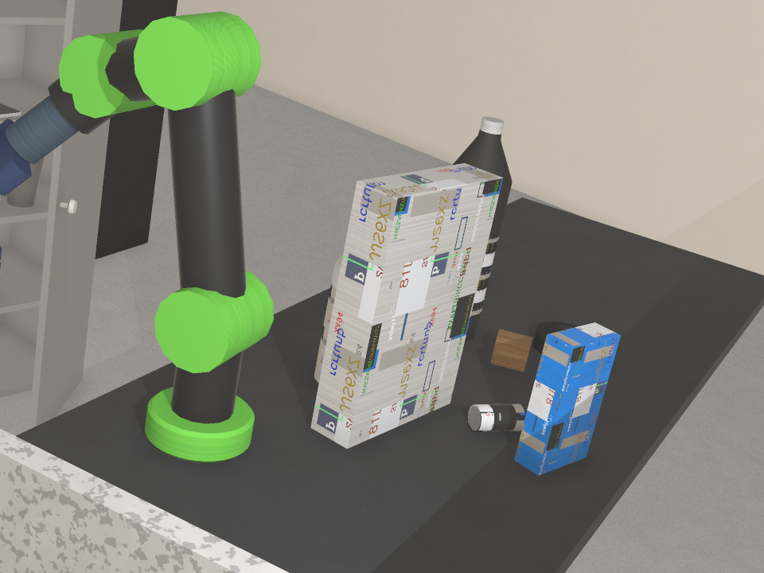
Query: Is distance camera to the box @ (566, 397) smaller than 0.6 m?
A: No
B: Yes
Result: A: No
Query: Is distance camera to the surface at (741, 134) smaller than 6.2 m?
A: No
B: Yes
Result: B: Yes
Query: Is distance camera to the battery @ (496, 417) smaller than 2 m?
A: Yes
B: No
Result: A: Yes
Query: Is distance camera to the block @ (511, 350) smaller than 1.2 m?
A: No
B: Yes
Result: A: No
Query: Is distance camera to the surface at (48, 116) smaller than 3 m?
A: No
B: Yes
Result: B: Yes
Query: Is distance camera to the surface at (741, 412) smaller than 4.6 m?
A: Yes
B: No
Result: A: Yes
